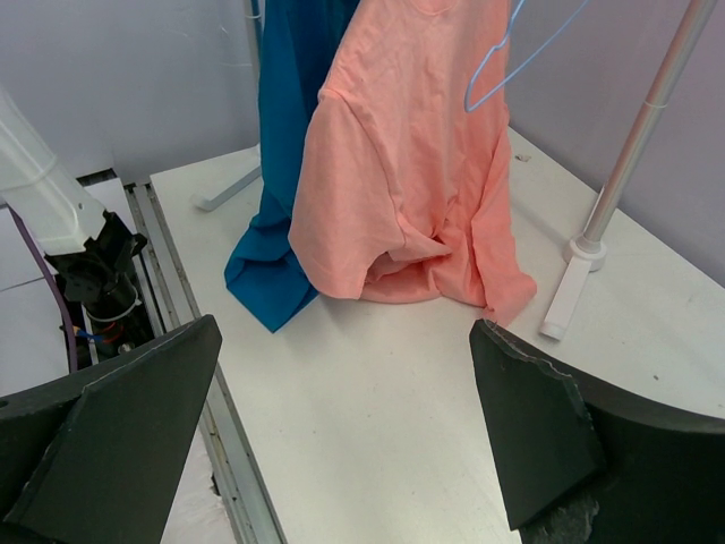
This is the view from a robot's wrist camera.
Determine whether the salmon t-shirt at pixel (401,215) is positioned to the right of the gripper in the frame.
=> yes
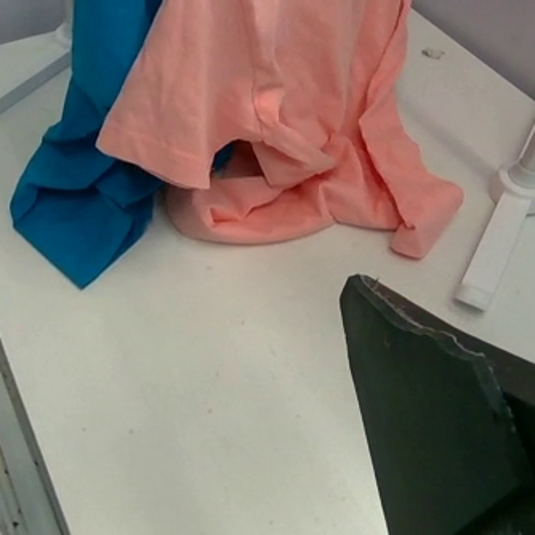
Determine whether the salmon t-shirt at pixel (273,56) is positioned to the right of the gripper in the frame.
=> yes
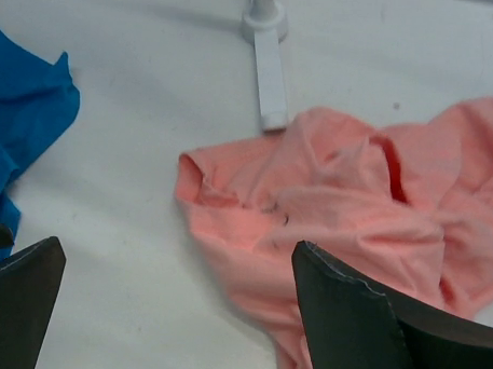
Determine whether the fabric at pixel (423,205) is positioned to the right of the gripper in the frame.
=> yes
